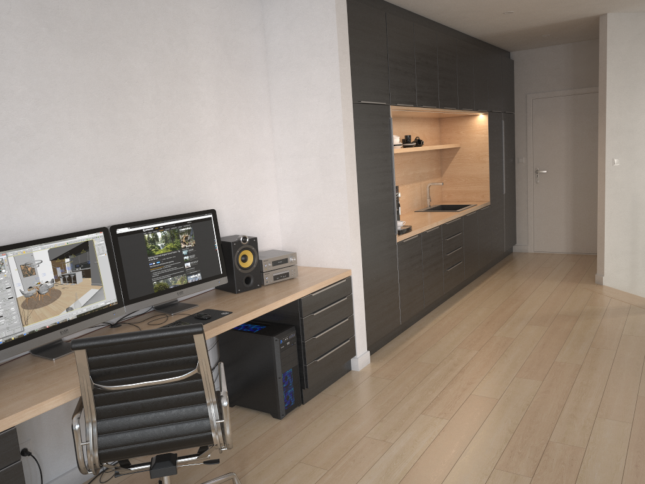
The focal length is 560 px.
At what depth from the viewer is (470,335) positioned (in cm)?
461

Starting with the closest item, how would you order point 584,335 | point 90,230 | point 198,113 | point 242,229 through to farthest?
point 90,230 < point 198,113 < point 242,229 < point 584,335

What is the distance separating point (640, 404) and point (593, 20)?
4125 mm

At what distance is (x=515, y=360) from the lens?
13.2ft

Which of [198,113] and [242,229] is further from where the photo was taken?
[242,229]

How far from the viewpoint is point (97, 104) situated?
9.42 feet

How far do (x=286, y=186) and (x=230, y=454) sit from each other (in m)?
1.92

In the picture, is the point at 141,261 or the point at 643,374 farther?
the point at 643,374

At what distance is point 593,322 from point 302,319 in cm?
273

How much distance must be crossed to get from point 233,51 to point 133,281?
1.72 m

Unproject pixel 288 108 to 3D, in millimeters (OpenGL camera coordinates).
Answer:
(-240, 953, -3978)

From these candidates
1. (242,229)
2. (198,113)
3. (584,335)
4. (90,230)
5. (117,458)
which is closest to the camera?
(117,458)

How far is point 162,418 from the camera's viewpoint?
2191 millimetres

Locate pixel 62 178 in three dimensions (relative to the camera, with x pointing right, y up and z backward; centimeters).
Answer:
(-127, 31, -272)

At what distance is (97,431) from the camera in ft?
7.03

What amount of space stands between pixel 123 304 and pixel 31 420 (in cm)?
67

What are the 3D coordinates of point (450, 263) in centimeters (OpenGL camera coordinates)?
(128, -21, -559)

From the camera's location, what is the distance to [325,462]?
2.88 meters

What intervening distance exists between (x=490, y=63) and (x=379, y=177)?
318 centimetres

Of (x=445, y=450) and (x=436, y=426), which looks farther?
(x=436, y=426)

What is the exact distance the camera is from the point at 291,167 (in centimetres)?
406

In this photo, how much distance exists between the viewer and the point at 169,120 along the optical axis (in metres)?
3.28

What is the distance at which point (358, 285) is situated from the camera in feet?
13.2
